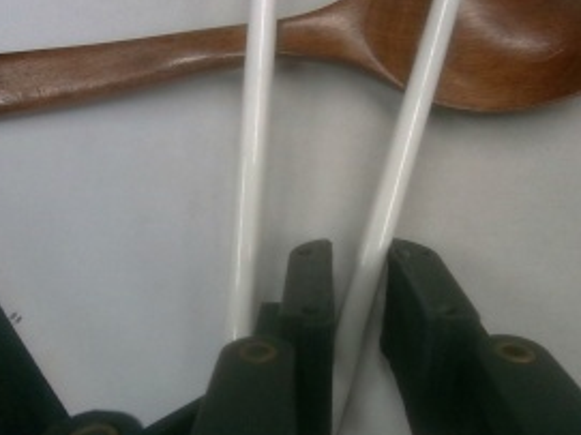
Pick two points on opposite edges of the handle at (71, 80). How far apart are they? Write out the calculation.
True span ≈ 1.3 cm
Edge pixels: (67, 48), (74, 102)
Span in pixels = √((74 - 67)² + (102 - 48)²) = 54 px
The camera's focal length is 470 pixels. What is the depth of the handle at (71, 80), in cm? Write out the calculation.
Distance from the camera = focal length × true span / span in pixels = 470 × 1.3 / 54 = 11.3 cm
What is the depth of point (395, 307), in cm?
8.4
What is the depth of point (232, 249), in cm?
11.5
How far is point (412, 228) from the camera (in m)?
0.11
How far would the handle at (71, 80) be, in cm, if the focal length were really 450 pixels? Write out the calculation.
Distance from the camera = focal length × true span / span in pixels = 450 × 1.3 / 54 = 10.8 cm
